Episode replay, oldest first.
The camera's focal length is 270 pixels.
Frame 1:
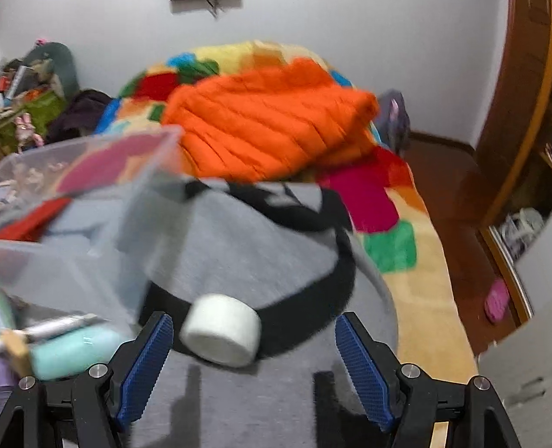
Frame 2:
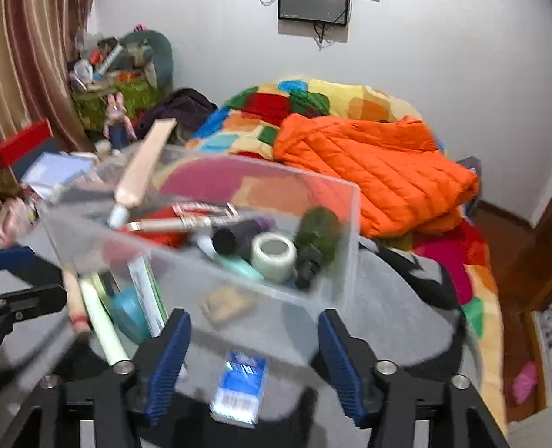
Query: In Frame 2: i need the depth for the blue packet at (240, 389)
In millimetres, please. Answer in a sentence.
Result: I'd say 143 mm.
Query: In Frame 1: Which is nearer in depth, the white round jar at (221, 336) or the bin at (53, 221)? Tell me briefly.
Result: the white round jar
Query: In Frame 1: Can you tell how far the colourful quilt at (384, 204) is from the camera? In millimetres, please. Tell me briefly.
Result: 471 mm, roughly.
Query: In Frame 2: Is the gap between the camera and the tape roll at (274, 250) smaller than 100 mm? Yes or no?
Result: no
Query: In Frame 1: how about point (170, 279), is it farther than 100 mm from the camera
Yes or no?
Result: yes
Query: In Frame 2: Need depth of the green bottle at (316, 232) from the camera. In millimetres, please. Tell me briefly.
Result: 237 mm from the camera.
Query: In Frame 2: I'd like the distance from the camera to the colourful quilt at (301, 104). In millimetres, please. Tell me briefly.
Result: 817 mm or so.
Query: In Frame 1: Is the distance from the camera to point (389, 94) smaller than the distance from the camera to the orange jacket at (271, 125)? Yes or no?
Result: no
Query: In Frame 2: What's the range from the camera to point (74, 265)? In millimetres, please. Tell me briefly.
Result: Maybe 200 mm.
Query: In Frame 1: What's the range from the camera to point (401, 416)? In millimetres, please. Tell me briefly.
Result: Close to 53 mm.
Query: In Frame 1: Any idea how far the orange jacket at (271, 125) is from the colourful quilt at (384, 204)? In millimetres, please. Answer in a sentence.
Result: It's about 248 mm.
